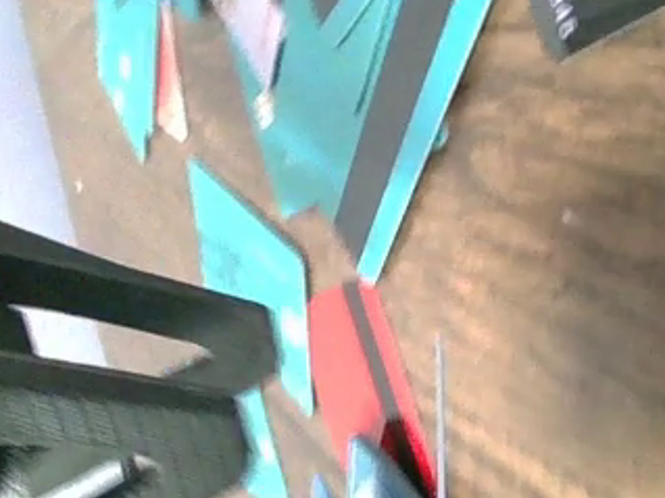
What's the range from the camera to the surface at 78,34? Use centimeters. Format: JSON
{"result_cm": 37.9}
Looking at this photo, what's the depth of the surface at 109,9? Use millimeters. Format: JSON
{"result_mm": 318}
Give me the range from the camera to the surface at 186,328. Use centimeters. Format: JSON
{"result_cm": 16.9}
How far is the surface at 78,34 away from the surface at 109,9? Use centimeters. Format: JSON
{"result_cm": 6.8}
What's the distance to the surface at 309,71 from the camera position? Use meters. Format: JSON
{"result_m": 0.181}
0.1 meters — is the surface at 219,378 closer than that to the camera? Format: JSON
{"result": false}
